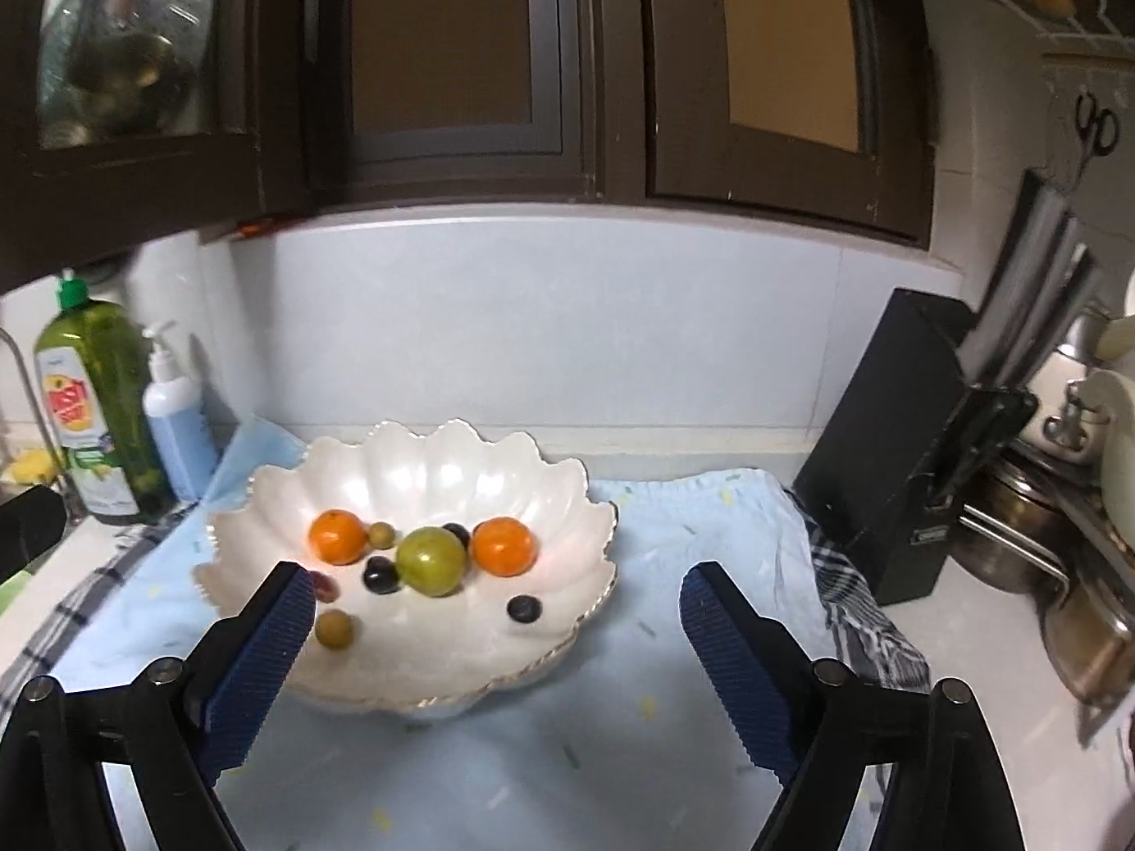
If this photo were turned upside down, would the black knife block at x=870, y=480 show up to the right or left of the green fruit at x=429, y=557?
(A) left
(B) right
=> A
If you packed items into a bag while scanning the picture left to right, would the green fruit at x=429, y=557 go in after the green dish-soap bottle at x=91, y=357?
(A) yes
(B) no
=> A
Would turning the camera to the left make the black knife block at x=870, y=480 drift toward the edge of the frame?
(A) no
(B) yes
=> B
